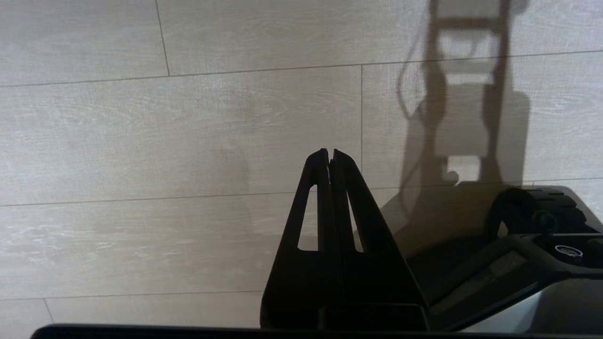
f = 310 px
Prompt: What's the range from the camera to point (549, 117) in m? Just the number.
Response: 0.470

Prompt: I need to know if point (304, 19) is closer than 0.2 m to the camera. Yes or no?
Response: No.

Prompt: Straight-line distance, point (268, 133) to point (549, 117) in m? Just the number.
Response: 0.435

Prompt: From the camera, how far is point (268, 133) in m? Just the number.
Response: 0.485

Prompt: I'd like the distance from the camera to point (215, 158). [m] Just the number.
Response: 0.500

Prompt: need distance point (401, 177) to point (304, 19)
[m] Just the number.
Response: 0.285

